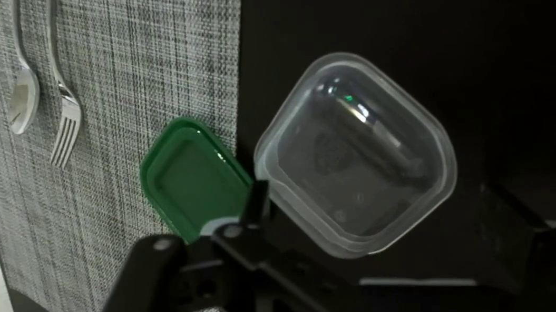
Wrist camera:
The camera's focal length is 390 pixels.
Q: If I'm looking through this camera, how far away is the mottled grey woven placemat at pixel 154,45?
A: 249 millimetres
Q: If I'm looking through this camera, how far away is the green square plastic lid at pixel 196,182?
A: 264 millimetres
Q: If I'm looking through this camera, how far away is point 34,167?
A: 379 millimetres
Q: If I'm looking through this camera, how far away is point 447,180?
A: 173 millimetres
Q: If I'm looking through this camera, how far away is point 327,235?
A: 208 millimetres
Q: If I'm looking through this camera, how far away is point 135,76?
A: 268 millimetres
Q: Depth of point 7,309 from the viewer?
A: 551 millimetres
